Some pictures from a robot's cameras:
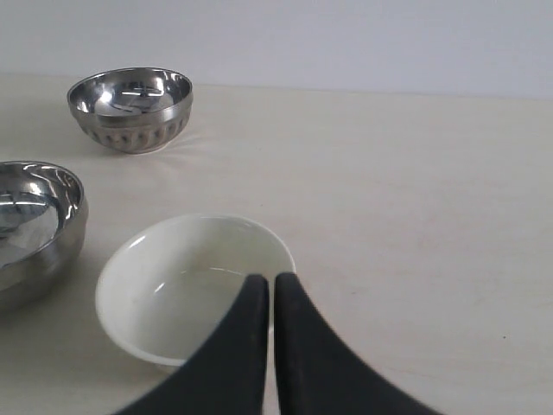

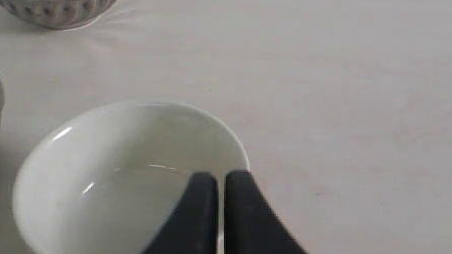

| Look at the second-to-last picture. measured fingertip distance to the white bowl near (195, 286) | 23.7 cm |
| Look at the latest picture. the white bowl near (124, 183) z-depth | 34.5 cm |
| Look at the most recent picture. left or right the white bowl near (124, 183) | Left |
